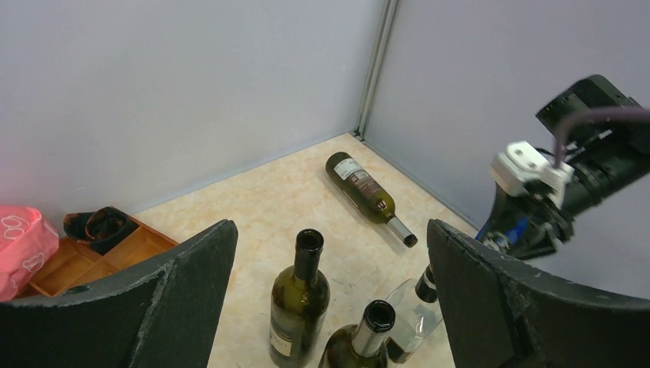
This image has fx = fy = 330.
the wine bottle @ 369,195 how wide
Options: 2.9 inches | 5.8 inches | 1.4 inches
2.9 inches
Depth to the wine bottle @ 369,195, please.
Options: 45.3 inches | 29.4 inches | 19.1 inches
29.4 inches
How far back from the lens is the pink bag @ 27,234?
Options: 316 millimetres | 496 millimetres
496 millimetres
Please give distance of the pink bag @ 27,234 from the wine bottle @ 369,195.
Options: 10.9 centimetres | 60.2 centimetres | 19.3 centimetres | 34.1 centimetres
60.2 centimetres
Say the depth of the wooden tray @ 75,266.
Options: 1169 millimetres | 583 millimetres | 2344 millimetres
583 millimetres
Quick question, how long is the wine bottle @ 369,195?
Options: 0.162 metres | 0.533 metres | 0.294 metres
0.294 metres
